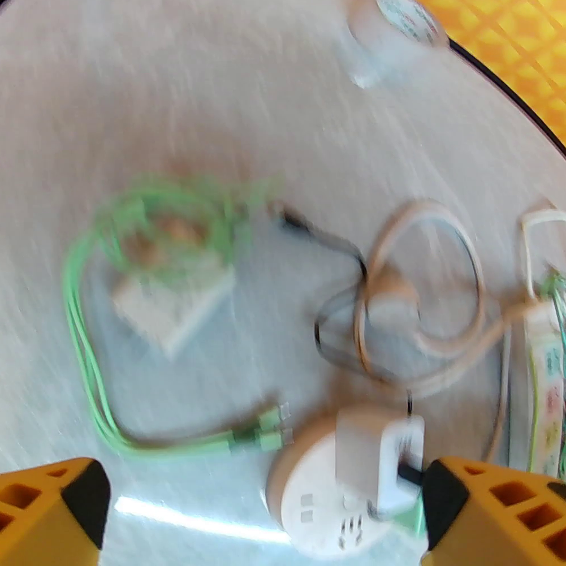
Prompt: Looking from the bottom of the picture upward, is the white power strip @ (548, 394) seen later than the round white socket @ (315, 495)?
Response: yes

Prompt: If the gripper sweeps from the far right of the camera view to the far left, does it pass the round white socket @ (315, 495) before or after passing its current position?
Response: before

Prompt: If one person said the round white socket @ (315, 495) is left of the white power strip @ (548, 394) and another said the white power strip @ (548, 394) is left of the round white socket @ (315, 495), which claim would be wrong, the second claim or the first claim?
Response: the second claim

